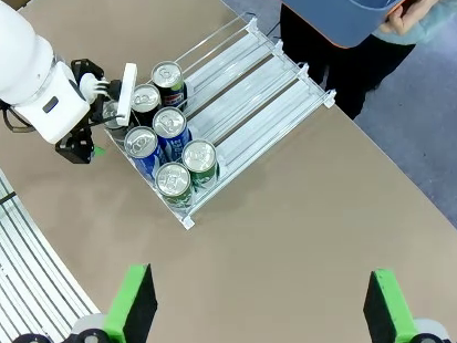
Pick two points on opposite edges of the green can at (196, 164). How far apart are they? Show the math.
Actual size ≈ 4.6 cm
Endpoints: (186, 167), (216, 161)
Apparent size = √((216 − 186)² + (167 − 161)²) = 31 px
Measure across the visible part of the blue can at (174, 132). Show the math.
Actual size ≈ 4.9 cm
Endpoints: (158, 140), (187, 127)
Apparent size = √((187 − 158)² + (140 − 127)²) = 32 px
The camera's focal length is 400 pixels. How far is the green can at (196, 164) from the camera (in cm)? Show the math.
Distance from the camera = focal length × actual size ÷ apparent size = 400 × 4.6 ÷ 31 = 59.4 cm
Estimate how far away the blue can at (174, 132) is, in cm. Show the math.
Distance from the camera = focal length × actual size ÷ apparent size = 400 × 4.9 ÷ 32 = 61.3 cm
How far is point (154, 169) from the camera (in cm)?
64.1
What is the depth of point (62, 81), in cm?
41.6
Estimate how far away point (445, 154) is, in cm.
176.1
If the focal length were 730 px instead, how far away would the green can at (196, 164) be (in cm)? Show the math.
Distance from the camera = focal length × actual size ÷ apparent size = 730 × 4.6 ÷ 31 = 108.3 cm
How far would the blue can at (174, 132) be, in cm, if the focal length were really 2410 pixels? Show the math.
Distance from the camera = focal length × actual size ÷ apparent size = 2410 × 4.9 ÷ 32 = 369.0 cm
